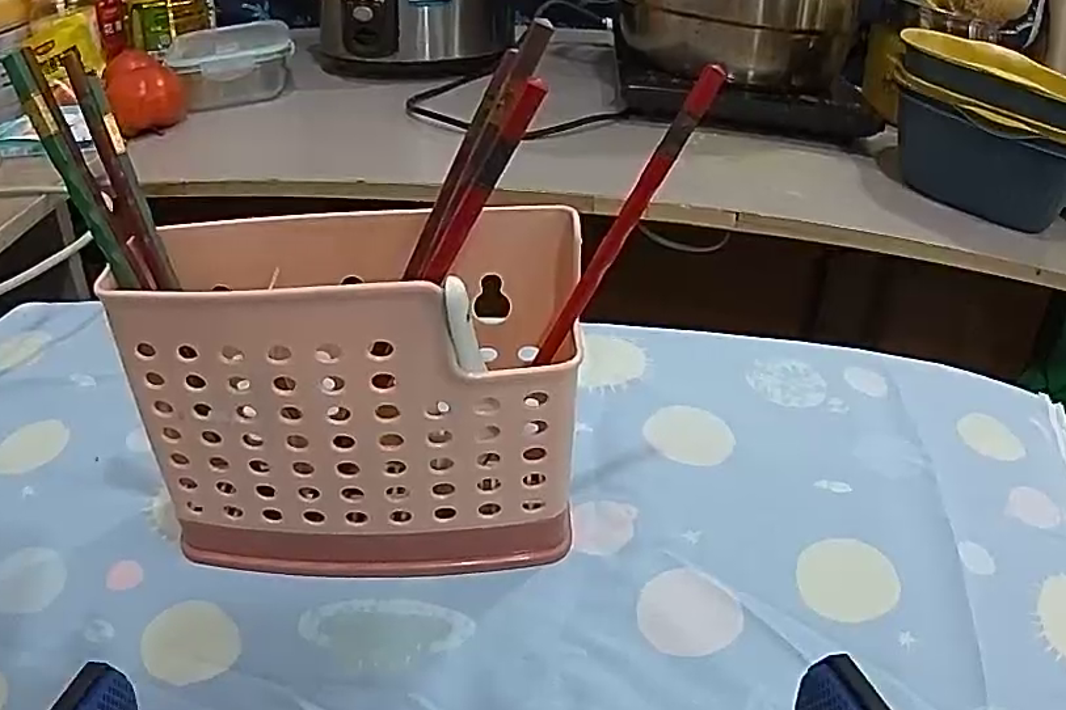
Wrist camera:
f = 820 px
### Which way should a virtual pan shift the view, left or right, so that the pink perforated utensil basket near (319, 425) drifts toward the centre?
left

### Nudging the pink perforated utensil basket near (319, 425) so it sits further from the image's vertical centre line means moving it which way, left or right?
left

